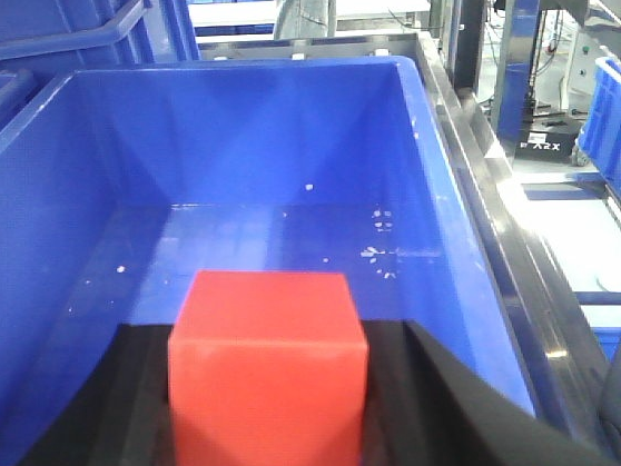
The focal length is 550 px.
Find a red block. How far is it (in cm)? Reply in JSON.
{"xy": [268, 379], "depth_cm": 9.5}
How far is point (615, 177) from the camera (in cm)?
89.7
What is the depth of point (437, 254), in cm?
32.6
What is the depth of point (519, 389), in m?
0.230
